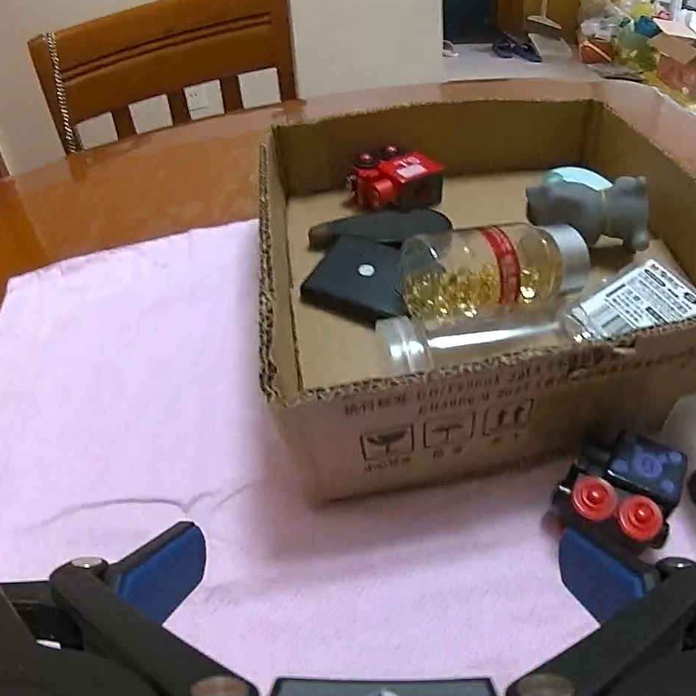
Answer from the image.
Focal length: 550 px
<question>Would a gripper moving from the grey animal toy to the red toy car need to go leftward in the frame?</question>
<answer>yes</answer>
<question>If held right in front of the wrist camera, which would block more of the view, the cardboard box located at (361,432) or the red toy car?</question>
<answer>the cardboard box</answer>
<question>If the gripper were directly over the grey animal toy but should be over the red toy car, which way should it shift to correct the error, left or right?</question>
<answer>left</answer>
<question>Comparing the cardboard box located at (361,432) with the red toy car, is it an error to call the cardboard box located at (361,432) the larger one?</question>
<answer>no</answer>
